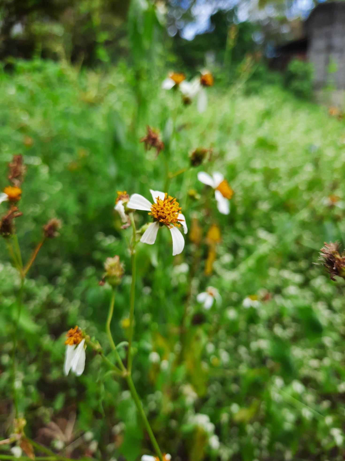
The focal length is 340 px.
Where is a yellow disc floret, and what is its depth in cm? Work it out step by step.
Position in the image: (166, 211)
Opposite edges: (156, 198), (179, 226)
Span in the image = √((179 − 156)² + (226 − 198)²) = 36 px
Actual span ≈ 1.4 cm
Distance from the camera = focal length × actual span / span in the image = 340 × 1.4 / 36 = 13.2 cm
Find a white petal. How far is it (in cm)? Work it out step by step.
Position in the image: (79, 359)
Opposite edges: (77, 375), (82, 339)
Span in the image = √((82 − 77)² + (375 − 339)²) = 36 px
Actual span ≈ 1.4 cm
Distance from the camera = focal length × actual span / span in the image = 340 × 1.4 / 36 = 13.2 cm
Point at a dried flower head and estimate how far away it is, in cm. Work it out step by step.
Position in the image: (16, 170)
Opposite edges: (16, 185), (18, 154)
Span in the image = √((18 − 16)² + (185 − 154)²) = 31 px
Actual span ≈ 1.6 cm
Distance from the camera = focal length × actual span / span in the image = 340 × 1.6 / 31 = 17.5 cm
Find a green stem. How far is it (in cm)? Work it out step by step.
Position in the image: (14, 345)
Opposite edges: (16, 417), (21, 276)
Span in the image = √((21 − 16)² + (417 − 276)²) = 141 px
Actual span ≈ 7.1 cm
Distance from the camera = focal length × actual span / span in the image = 340 × 7.1 / 141 = 17.1 cm
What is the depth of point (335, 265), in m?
0.114
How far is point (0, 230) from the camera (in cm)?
14.8
